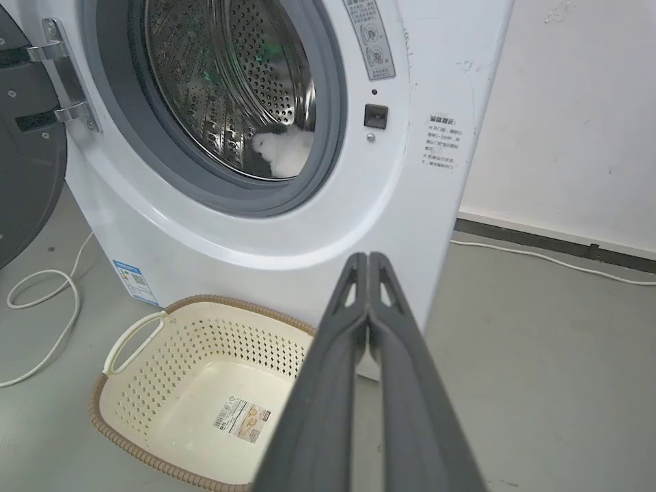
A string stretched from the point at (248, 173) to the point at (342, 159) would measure 0.278 m.
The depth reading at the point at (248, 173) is 0.596 m.
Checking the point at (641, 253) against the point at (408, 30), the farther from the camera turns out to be the point at (641, 253).
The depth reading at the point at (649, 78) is 0.568 m.
